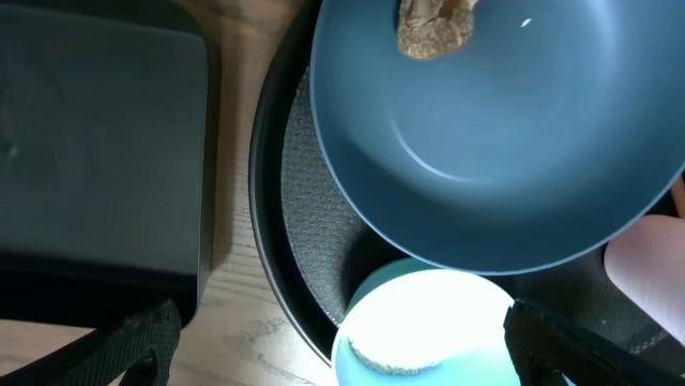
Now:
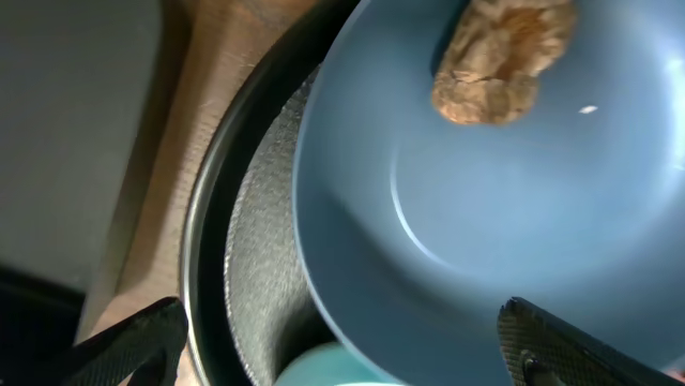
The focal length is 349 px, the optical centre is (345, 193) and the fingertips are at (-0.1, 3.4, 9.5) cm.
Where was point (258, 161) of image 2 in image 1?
[289, 135]
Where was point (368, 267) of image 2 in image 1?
[391, 192]
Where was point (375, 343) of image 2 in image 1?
[411, 239]
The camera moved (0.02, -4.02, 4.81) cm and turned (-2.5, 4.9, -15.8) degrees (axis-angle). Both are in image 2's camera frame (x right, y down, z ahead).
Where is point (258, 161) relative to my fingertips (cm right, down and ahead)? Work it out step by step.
In image 1: (289, 135)
Lens distortion: small
With the camera's turn undone = (289, 135) rotated by (2.5, -4.9, 15.8) degrees = (278, 101)
Disparity in y = 101 − 161 = -60 px
Pixels from centre = 101 − 193 = -92 px
Depth = (focal length × move down − pixels from centre × move ahead) ÷ disparity = (349 × (-4.02) − (-92) × 4.81) ÷ (-60) = (-1402.98 − (-442.52)) ÷ (-60) = -960.46 ÷ (-60) = 16.0 cm
Right of the camera = (x − centre x) × depth ÷ focal length = (258 − 345) × 16.0 ÷ 349 = -4.0 cm
Down from the camera = (y − centre y) × depth ÷ focal length = (161 − 193) × 16.0 ÷ 349 = -1.5 cm
Offset = (right, down, depth) − fingertips = (-4.0, -1.5, 16.0) − (-0.1, 3.4, 9.5) = (-3.9, -4.9, 6.5) cm
Is that point where the fingertips would close? no
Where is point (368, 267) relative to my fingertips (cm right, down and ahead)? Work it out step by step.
In image 1: (391, 192)
Lens distortion: small
With the camera's turn undone = (391, 192) rotated by (2.5, -4.9, 15.8) degrees = (362, 185)
Disparity in y = 185 − 267 = -82 px
Pixels from centre = 185 − 193 = -8 px
Depth = (focal length × move down − pixels from centre × move ahead) ÷ disparity = (349 × (-4.02) − (-8) × 4.81) ÷ (-82) = (-1402.98 − (-38.48)) ÷ (-82) = -1364.5 ÷ (-82) = 16.6 cm
Right of the camera = (x − centre x) × depth ÷ focal length = (368 − 345) × 16.6 ÷ 349 = 1.1 cm
Down from the camera = (y − centre y) × depth ÷ focal length = (267 − 193) × 16.6 ÷ 349 = 3.5 cm
Offset = (right, down, depth) − fingertips = (1.1, 3.5, 16.6) − (-0.1, 3.4, 9.5) = (1.2, 0.1, 7.1) cm
Is that point where the fingertips would close? no
